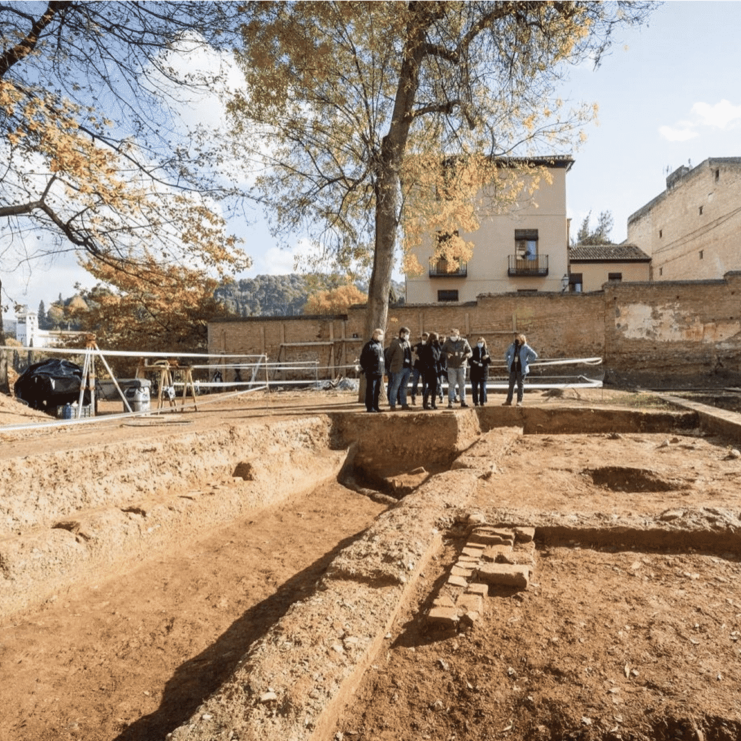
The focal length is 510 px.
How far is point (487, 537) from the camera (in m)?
3.83
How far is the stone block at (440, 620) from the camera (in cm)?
275.8
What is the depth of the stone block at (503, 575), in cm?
320.7
